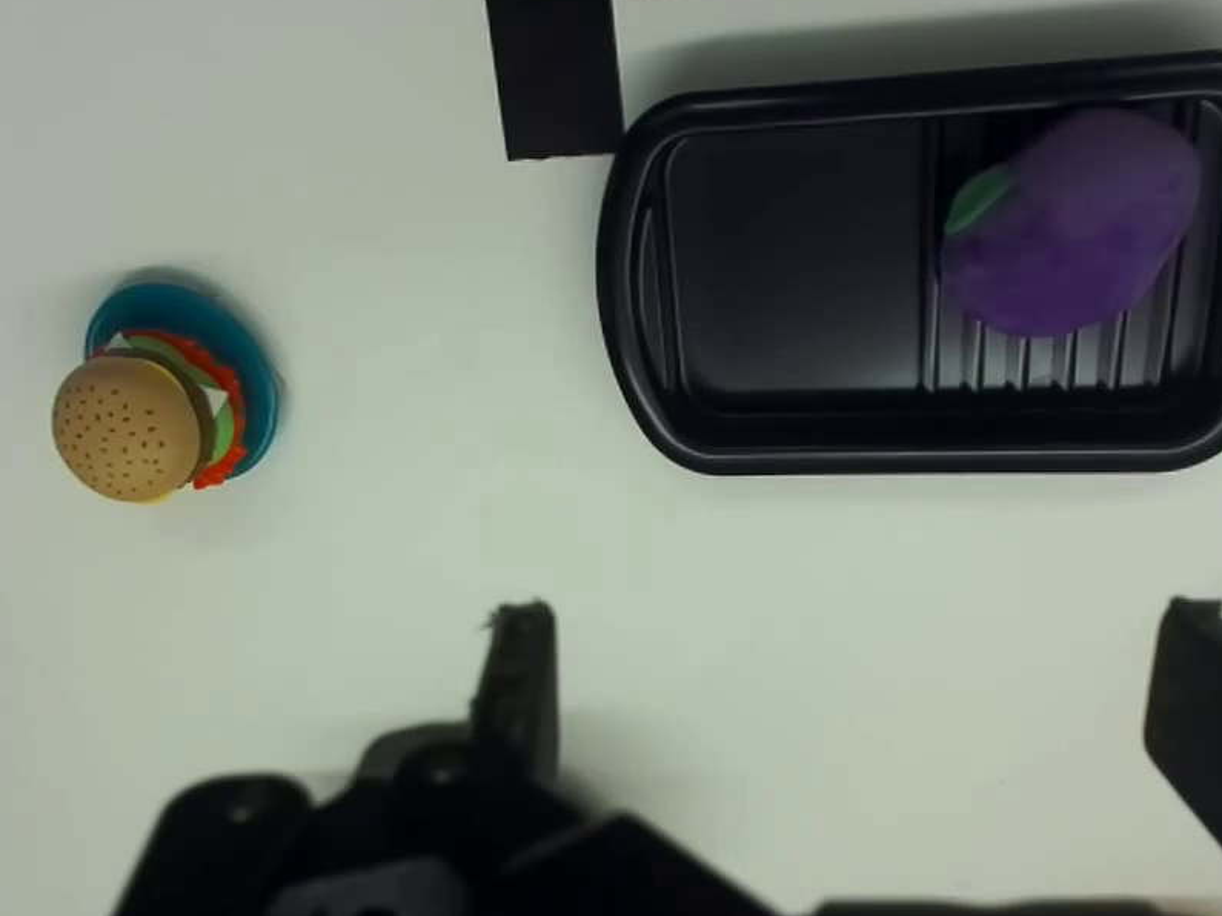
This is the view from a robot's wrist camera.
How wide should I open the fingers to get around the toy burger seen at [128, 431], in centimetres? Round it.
9 centimetres
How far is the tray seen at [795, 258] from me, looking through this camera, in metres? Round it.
0.46 metres
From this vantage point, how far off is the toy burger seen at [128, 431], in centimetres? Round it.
49 centimetres
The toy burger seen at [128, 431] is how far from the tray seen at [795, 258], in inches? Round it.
12 inches
